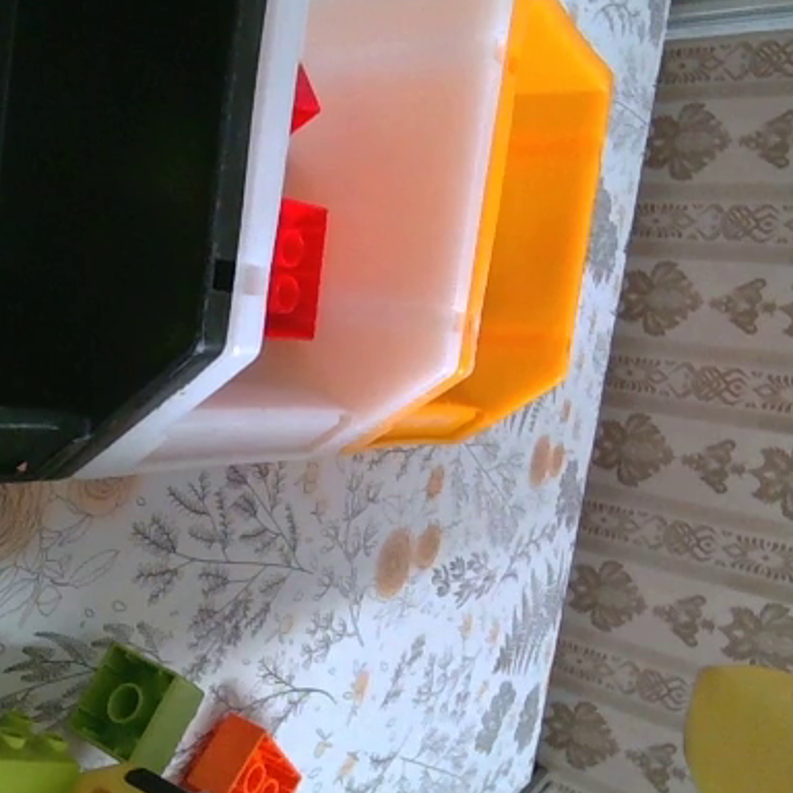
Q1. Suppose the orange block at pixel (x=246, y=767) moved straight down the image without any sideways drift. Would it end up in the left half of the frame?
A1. yes

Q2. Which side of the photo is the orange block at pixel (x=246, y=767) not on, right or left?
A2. right

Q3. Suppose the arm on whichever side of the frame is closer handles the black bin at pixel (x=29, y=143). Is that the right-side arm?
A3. no

